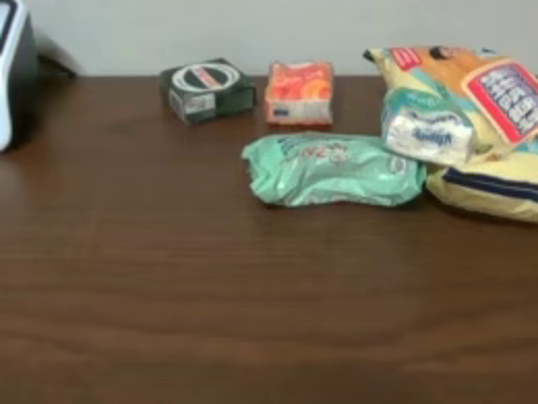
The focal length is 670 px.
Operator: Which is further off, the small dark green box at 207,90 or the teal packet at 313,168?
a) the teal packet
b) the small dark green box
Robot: b
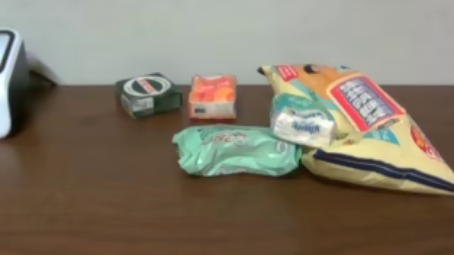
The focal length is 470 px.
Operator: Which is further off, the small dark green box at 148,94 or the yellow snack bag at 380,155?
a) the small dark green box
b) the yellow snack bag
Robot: a
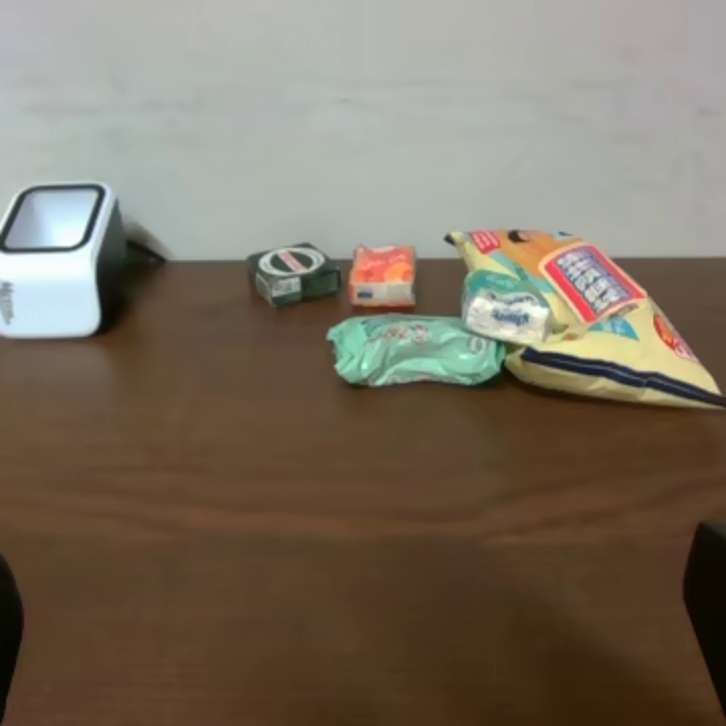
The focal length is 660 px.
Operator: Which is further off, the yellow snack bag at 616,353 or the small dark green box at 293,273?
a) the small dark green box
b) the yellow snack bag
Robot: a
